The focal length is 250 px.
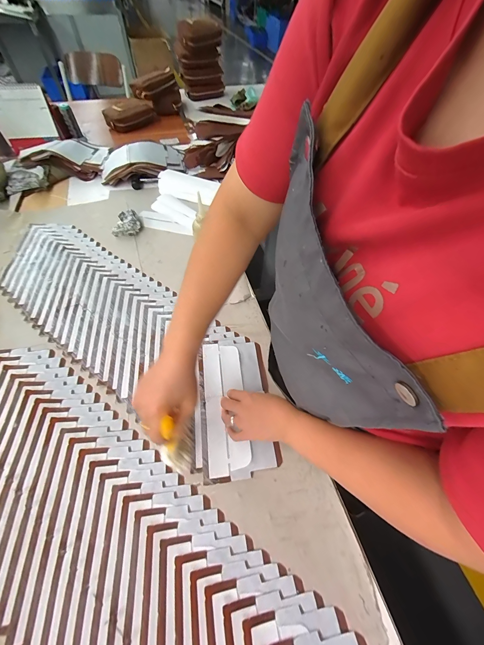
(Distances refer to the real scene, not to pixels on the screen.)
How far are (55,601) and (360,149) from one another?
564 millimetres

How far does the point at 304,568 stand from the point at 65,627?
0.975 feet

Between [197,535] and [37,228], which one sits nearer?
[197,535]

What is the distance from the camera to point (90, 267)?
635 mm

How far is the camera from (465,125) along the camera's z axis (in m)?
0.124

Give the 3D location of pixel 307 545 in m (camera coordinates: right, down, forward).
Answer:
(0.091, 0.308, 0.349)

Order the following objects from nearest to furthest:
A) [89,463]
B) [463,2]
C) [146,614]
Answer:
1. [463,2]
2. [146,614]
3. [89,463]

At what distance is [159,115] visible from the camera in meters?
1.203

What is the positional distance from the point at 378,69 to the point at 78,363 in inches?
22.77

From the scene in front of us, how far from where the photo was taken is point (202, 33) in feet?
3.646

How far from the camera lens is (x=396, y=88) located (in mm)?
138

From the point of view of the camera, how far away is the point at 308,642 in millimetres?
297

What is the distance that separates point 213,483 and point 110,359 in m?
0.299

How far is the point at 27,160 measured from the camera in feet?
2.825

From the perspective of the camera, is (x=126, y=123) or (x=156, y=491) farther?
(x=126, y=123)

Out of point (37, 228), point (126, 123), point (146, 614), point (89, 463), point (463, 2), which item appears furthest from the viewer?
point (126, 123)

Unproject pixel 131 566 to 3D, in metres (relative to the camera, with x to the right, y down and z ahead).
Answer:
(-0.143, 0.318, 0.329)

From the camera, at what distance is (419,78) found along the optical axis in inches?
5.14

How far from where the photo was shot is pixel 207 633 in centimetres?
29.6

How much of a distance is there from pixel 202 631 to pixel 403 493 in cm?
29.6

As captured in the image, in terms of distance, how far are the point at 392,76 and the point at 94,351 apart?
56.4 cm

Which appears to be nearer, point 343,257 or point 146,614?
point 343,257

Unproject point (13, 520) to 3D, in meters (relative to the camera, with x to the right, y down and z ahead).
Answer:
(-0.319, 0.276, 0.352)
